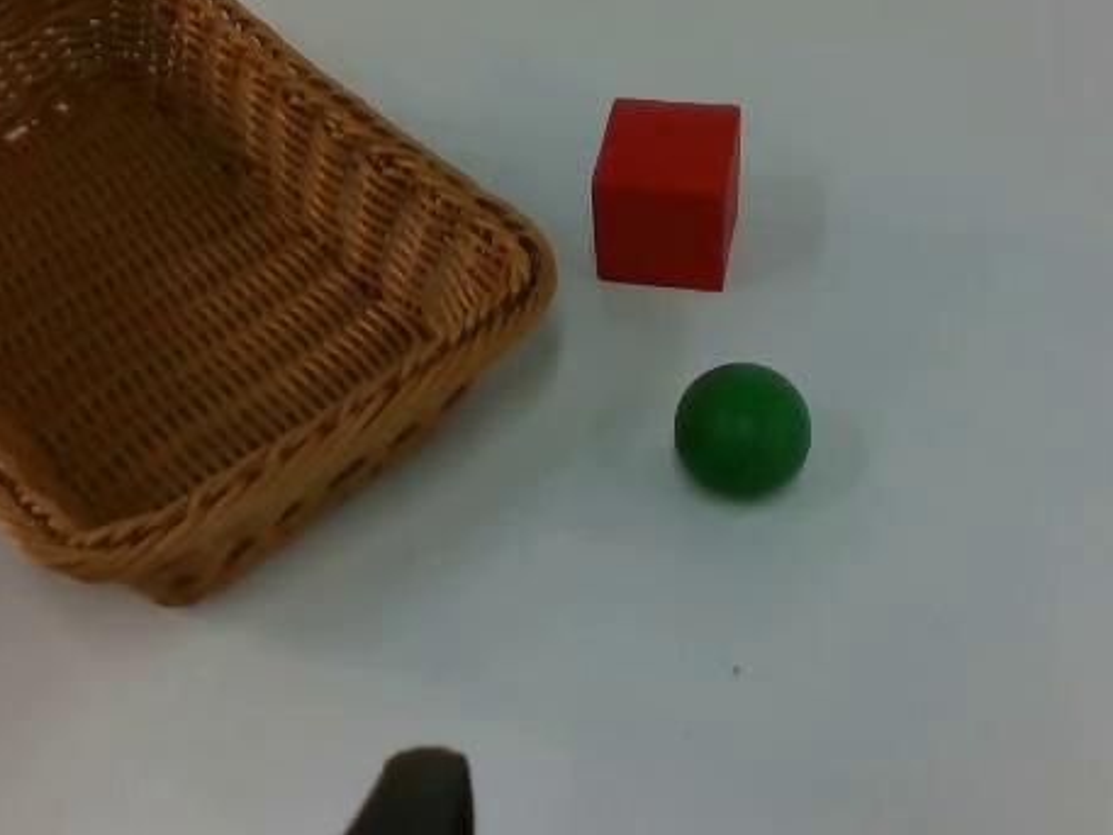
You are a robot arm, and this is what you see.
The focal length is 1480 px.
Prompt: Which lateral direction should the green ball be displaced in so that it is horizontally centred in the frame, the camera remaining stationary?
(A) left
(B) right
Response: A

Prompt: Would you say the green ball is narrower than 0.02 meters?
(A) No
(B) Yes
Response: A

Prompt: which direction does the green ball need to be dragged to reach the basket located at (502, 303), right or left?
(A) right
(B) left
Response: B

Prompt: Does the red cube located at (666, 191) come in narrower than 0.07 meters?
(A) Yes
(B) No
Response: A

Prompt: The spot occupied by the green ball located at (746, 429) is where the red cube located at (666, 191) needs to end up; what move in the camera's left/right, up/down and forward/back directions gets it there?
(A) left by 0.020 meters, up by 0.082 meters, back by 0.052 meters
(B) right by 0.020 meters, up by 0.082 meters, back by 0.052 meters
(C) right by 0.020 meters, down by 0.082 meters, back by 0.052 meters
(D) left by 0.020 meters, down by 0.082 meters, back by 0.052 meters
Response: C

